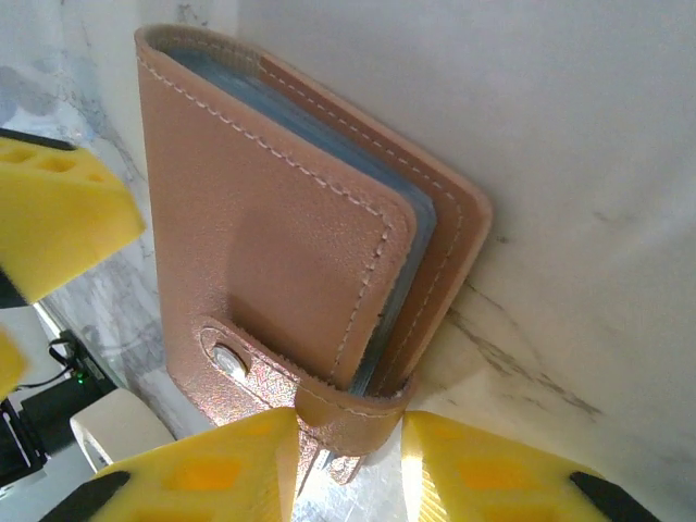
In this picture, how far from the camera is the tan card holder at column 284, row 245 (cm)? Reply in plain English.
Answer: 7.3 centimeters or so.
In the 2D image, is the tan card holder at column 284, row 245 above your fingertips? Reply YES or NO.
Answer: YES.
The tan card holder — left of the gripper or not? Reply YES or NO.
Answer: YES
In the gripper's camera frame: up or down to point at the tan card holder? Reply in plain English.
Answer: That's a move up.
